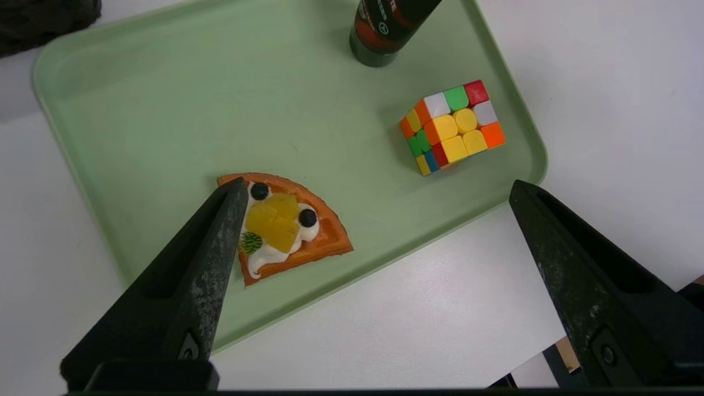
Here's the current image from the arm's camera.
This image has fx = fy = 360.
Give the depth of the spot at pixel column 467, row 259 relative to the camera. Give it in mm. Leave out the unit.
324
Give the depth of the waffle at column 286, row 225 relative to the camera. Give it in mm. Leave out the unit.
242
Give the depth of the spot at pixel column 393, row 37 relative to the camera. Give it in mm. Leave out the unit.
271
Give the depth of the spot at pixel column 557, row 364 relative to the camera. Give it in mm. Leave out the unit.
333
Give the depth of the spot at pixel column 393, row 127 relative to the camera. Give it in mm. Leave out the unit.
324
Give the depth of the spot at pixel column 121, row 163 relative to the camera. Give it in mm. Leave out the unit.
275
Distance between the spot at pixel column 147, row 249 and the waffle at column 286, row 225 please
Give it in mm. Leave out the unit.
118
